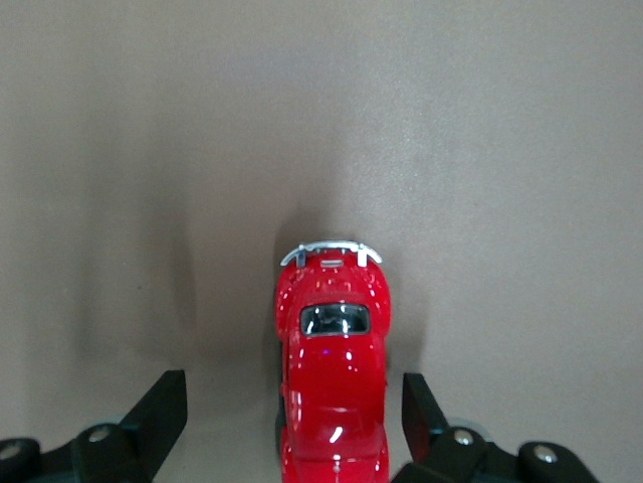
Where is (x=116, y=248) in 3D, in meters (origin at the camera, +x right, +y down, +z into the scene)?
(-0.085, 0.002, 0.157)

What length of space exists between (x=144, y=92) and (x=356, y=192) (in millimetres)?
91

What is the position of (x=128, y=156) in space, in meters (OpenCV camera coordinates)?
(-0.077, -0.034, 0.152)

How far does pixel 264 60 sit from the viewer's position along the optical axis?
149mm

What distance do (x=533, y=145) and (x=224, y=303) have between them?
0.469 ft

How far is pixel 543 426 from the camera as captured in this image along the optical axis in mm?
176

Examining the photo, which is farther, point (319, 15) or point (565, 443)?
point (565, 443)

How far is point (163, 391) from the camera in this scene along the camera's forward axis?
132 millimetres

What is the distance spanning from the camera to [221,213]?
0.157 meters

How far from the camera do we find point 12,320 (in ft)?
0.524

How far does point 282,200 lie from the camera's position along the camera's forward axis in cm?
15.7

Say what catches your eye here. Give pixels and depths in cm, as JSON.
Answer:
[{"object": "toy", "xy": [332, 373], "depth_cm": 13.4}]

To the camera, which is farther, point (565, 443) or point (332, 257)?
point (565, 443)

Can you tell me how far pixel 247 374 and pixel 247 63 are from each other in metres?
0.127

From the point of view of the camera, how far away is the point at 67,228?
155 millimetres

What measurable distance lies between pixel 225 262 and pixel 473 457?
0.110 metres

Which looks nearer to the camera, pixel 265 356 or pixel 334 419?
pixel 334 419

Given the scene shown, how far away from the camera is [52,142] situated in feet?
0.493
